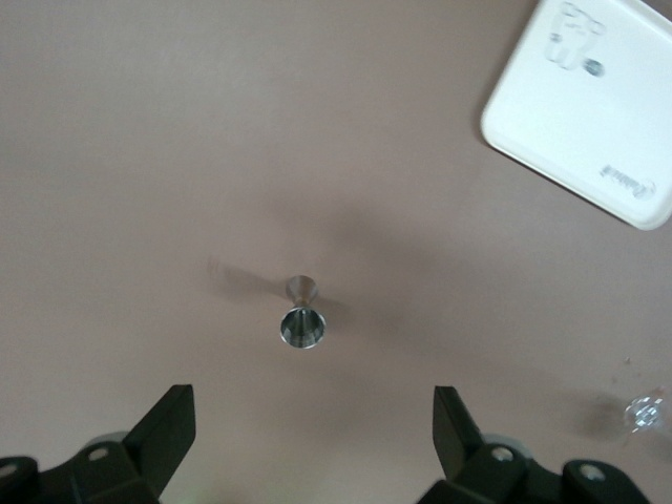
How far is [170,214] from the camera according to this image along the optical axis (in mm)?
492

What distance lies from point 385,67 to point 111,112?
12.47 inches

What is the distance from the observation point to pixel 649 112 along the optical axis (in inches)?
20.62

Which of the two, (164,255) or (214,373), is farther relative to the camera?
(214,373)

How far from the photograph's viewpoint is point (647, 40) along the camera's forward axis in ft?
1.63

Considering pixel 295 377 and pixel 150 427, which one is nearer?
pixel 150 427

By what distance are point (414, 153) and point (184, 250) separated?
1.016 ft

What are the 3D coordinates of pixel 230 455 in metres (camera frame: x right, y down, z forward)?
(-0.159, 0.291, 0.592)

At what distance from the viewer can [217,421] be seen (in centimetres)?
57.5

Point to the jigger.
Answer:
(302, 315)

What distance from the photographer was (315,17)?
1.482 ft

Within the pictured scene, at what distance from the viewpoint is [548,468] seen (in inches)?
26.35

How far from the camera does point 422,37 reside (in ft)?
1.54

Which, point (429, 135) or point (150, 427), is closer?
point (150, 427)

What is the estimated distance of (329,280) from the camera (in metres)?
0.54

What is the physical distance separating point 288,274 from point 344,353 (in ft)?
0.46

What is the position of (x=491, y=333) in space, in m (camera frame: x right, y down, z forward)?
(0.221, 0.111, 0.587)

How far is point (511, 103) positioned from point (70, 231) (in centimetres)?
55.8
